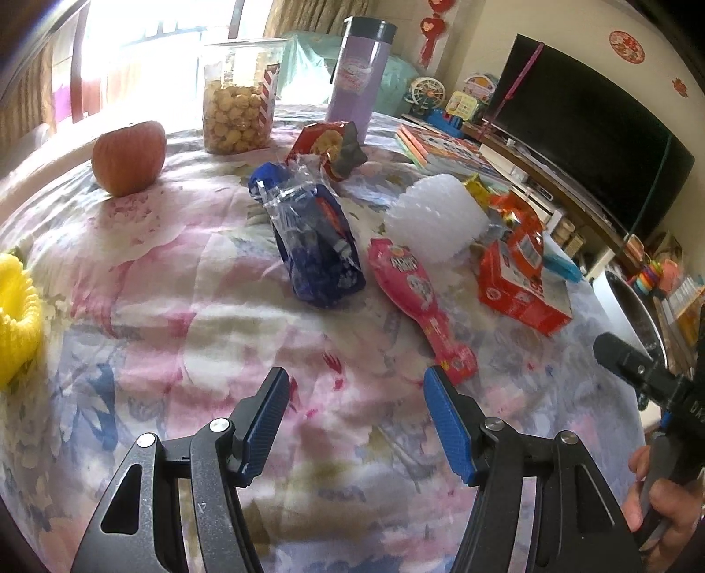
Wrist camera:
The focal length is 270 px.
1. please estimate depth for the blue wrapper located at column 315, row 238
Measure in cm. Roughly is fine.
14 cm.
2. What's the distance from my viewpoint to the white foam sleeve located at column 434, row 218 (cm)? Roughly is fine.
19 cm.
3. camera to the purple tumbler located at column 359, row 75 distance pls
Measure in cm. Roughly is fine.
25 cm.
4. Farther one, the pink wrapper located at column 417, row 295 or the red snack bag located at column 328, row 148?
The red snack bag.
5. Along the viewing direction, how far away is the surface at column 208, row 169 (cm)? Roughly is fine.
24 cm.
